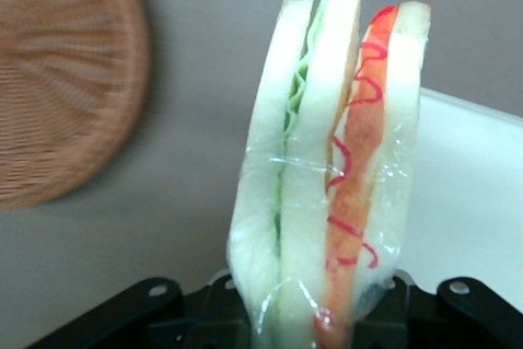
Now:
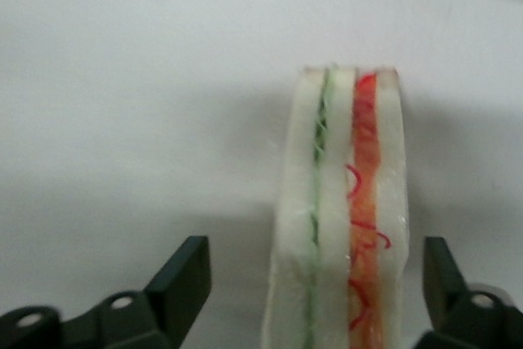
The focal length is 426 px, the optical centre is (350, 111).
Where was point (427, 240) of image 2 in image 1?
on the gripper
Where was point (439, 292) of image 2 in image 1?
on the gripper
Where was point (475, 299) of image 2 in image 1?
on the gripper
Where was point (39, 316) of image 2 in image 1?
on the gripper
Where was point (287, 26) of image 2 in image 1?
[454, 141]
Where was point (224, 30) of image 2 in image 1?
[427, 139]
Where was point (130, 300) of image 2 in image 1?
on the gripper
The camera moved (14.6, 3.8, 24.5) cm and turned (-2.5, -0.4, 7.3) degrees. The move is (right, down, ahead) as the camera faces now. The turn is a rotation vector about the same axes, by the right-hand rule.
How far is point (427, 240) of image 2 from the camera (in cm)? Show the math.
In image 1: it moves with the camera, so can't triangulate
Depth ≈ 14.4 cm
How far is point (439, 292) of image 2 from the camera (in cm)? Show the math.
In image 1: it moves with the camera, so can't triangulate
Depth ≈ 12.1 cm
